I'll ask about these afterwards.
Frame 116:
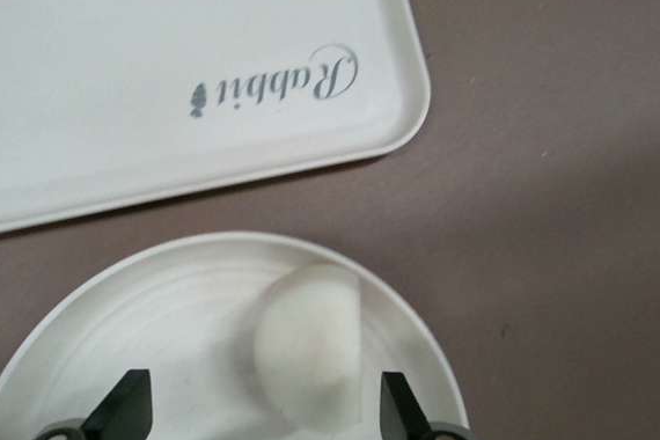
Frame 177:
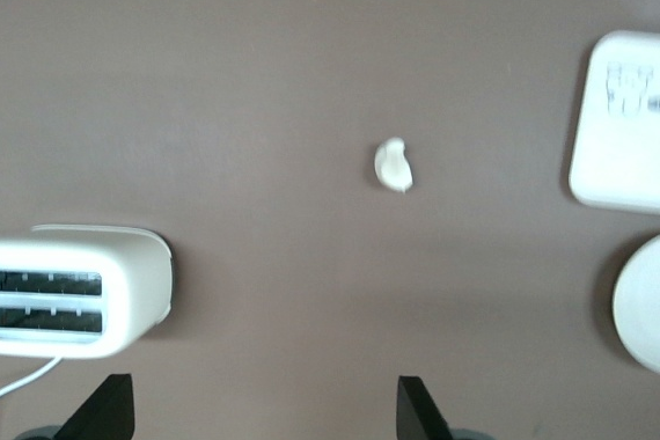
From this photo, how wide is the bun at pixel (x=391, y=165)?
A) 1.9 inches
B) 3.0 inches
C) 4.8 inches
A
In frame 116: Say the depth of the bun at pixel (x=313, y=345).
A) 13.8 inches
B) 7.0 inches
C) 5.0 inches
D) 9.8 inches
B
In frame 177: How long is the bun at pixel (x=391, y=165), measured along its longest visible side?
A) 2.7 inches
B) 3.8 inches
A
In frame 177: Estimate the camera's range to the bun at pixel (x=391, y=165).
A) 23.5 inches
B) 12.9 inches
A
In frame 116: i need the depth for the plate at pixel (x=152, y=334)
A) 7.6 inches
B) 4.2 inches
A
